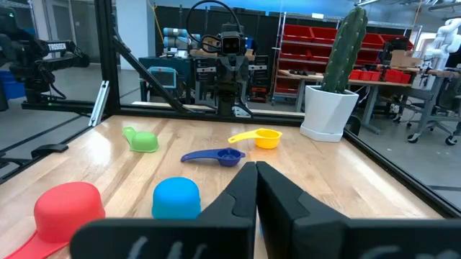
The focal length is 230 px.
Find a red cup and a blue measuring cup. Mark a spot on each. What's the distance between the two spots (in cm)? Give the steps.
Red cup: at (69, 207), depth ~ 27.5 cm
Blue measuring cup: at (227, 155), depth ~ 48.9 cm
Gap across the image ~ 19.0 cm
Depth gap = 48.9 - 27.5 = 21.4 cm
Distance = sqrt(gap across the image**2 + depth gap**2) = sqrt(19.0**2 + 21.4**2) = 28.6 cm
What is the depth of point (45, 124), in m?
2.66
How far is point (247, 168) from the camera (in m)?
0.10
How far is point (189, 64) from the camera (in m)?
2.70
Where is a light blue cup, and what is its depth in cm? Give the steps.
Location: (176, 196)
Edges: (153, 198), (199, 198)
Apparent size = 199 - 153 = 46 px
True size ~ 6.5 cm
Depth = focal length * true size / apparent size = 230 * 6.5 / 46 = 32.5 cm
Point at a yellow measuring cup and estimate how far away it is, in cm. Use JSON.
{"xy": [266, 136], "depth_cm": 59.5}
